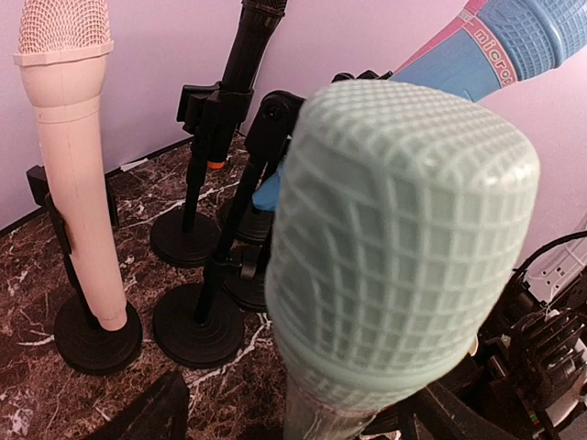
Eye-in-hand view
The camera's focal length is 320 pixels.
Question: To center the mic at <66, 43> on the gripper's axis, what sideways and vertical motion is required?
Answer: Move 3.6in left and 4.6in up to align with the mic at <66, 43>.

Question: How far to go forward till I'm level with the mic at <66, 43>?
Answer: About 2.0in, forward only.

